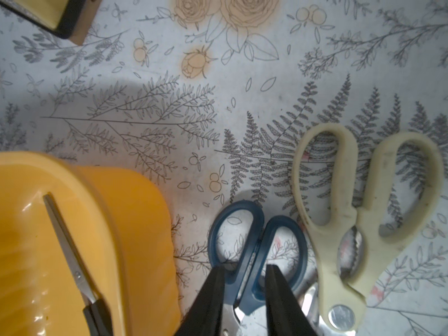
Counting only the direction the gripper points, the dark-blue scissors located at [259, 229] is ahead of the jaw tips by 3.4 centimetres.
